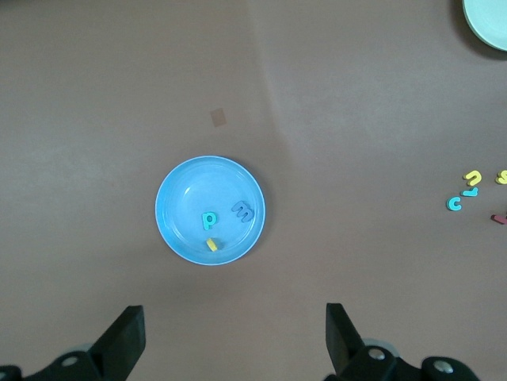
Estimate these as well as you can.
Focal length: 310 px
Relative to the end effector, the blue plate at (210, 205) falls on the left.
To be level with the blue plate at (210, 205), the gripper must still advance forty-one centimetres.
